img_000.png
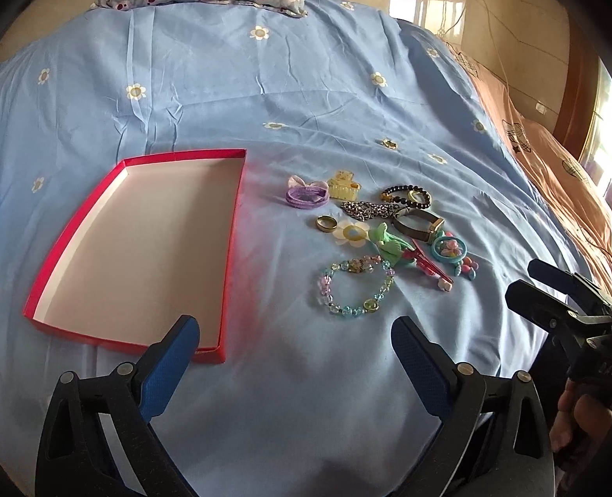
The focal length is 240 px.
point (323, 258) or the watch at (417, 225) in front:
Point (323, 258).
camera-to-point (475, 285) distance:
20.0 cm.
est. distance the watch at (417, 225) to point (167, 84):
55.8 cm.
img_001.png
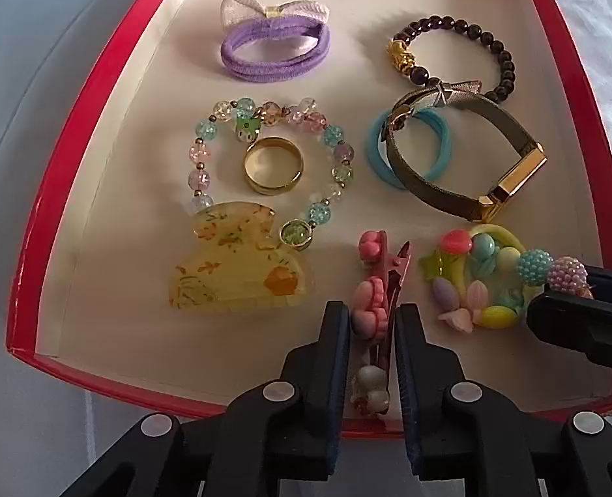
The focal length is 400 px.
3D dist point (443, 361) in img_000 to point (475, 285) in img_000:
18.0 cm.
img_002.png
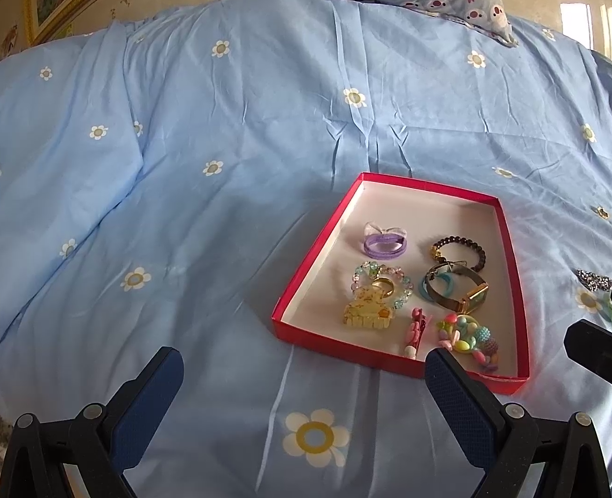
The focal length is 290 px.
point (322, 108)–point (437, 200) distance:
30.2 cm.
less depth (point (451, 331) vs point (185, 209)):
Point (451, 331).
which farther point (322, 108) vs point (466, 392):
Point (322, 108).
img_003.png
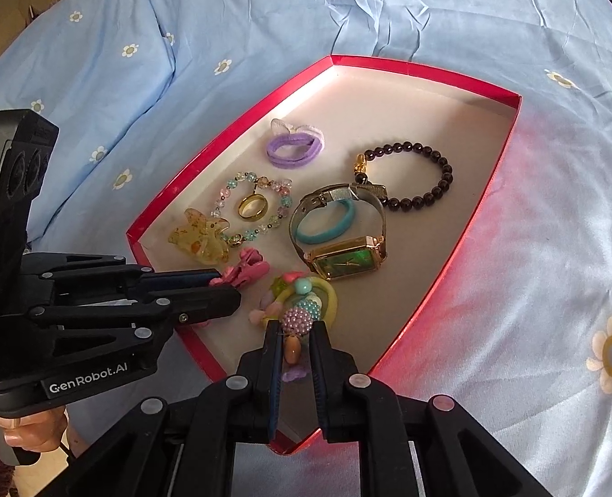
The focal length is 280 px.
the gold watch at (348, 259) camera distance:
13.6 cm.
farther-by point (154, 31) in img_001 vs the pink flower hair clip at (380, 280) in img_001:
4.0 cm.
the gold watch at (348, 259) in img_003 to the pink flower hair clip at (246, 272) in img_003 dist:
6.0 cm.
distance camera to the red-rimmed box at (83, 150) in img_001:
13.0 cm.
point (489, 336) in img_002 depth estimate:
19.6 cm.
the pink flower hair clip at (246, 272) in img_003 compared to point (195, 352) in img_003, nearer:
Point (195, 352) in img_003.
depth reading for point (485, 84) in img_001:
17.1 cm.
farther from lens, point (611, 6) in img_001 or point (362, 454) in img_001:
Point (611, 6) in img_001.
